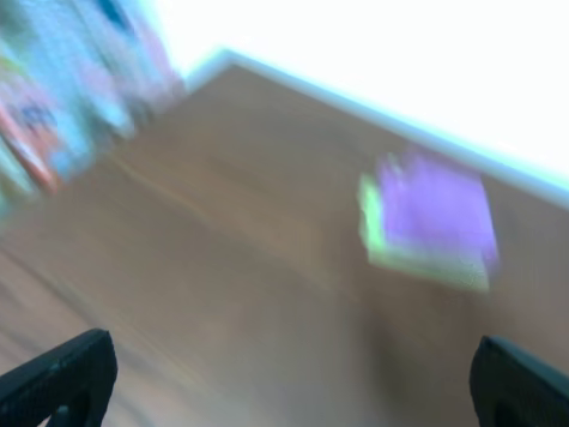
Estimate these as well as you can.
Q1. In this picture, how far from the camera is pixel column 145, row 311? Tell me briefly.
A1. 47.3 centimeters.

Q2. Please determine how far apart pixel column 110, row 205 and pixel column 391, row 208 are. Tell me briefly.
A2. Approximately 39.0 centimeters.

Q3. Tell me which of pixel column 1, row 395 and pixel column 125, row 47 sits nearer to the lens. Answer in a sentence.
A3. I'd say pixel column 1, row 395.

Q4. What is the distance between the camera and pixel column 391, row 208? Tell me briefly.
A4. Roughly 48.2 centimeters.

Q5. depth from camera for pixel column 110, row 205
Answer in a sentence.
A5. I'd say 56.1 centimeters.

